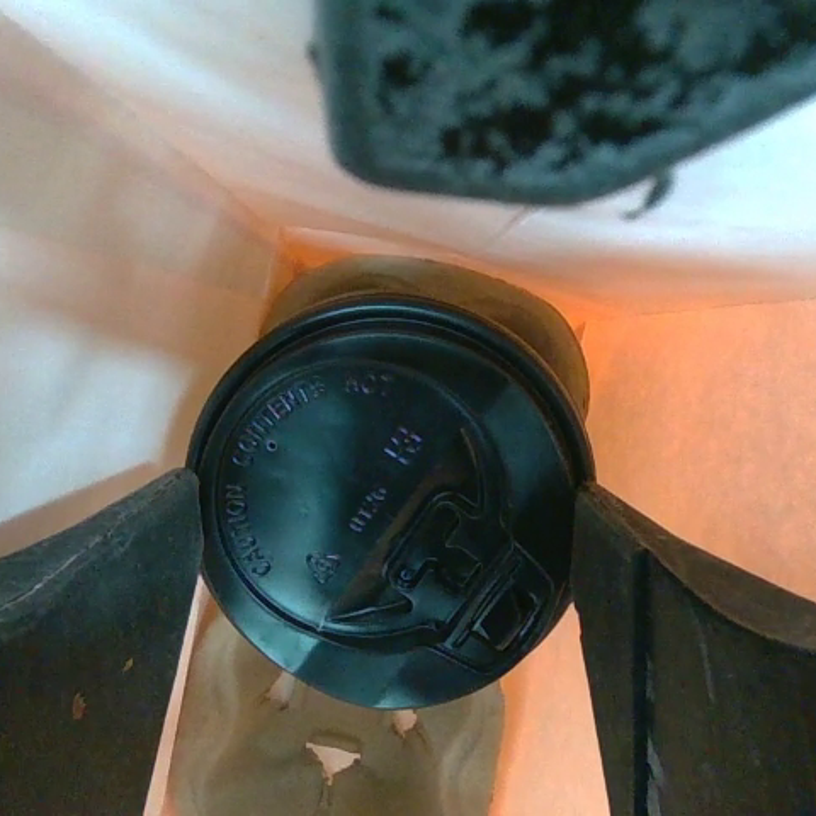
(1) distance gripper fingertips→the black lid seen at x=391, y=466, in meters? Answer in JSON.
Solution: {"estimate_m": 0.008}
